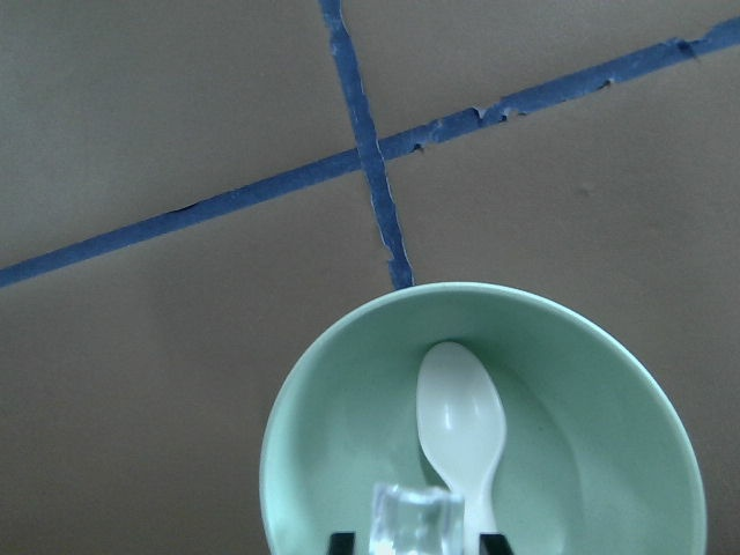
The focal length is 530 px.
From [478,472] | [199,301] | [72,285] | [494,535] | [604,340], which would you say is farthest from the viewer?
[72,285]

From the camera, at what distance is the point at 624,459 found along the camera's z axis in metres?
0.189

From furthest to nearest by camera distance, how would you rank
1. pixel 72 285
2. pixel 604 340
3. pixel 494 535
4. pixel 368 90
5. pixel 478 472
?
1. pixel 72 285
2. pixel 368 90
3. pixel 478 472
4. pixel 604 340
5. pixel 494 535

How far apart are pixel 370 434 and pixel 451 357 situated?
0.044 meters

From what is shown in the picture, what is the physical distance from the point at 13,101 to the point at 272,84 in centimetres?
15.6

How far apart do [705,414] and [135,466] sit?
0.836 ft

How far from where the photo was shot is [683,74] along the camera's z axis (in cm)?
20.1

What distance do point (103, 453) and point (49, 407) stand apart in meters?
0.041

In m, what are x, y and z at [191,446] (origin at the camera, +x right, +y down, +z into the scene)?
(-0.087, 0.083, 0.258)

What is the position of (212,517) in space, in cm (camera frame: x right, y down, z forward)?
(-7.6, 11.5, 25.4)

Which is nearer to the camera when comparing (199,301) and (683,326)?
(683,326)

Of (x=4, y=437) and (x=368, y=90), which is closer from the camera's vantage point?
(x=368, y=90)

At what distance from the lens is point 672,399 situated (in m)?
0.201

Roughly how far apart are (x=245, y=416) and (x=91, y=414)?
0.290 ft

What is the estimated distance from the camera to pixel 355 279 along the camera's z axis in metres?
0.235

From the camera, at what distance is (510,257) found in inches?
8.55

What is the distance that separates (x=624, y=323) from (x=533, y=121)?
0.285ft

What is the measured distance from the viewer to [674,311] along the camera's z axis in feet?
0.659

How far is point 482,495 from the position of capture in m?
0.206

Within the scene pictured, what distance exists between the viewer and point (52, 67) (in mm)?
283

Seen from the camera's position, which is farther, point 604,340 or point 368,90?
point 368,90

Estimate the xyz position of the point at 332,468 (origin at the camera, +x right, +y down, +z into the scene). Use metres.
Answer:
(-0.015, 0.074, 0.205)

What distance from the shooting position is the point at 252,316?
249mm
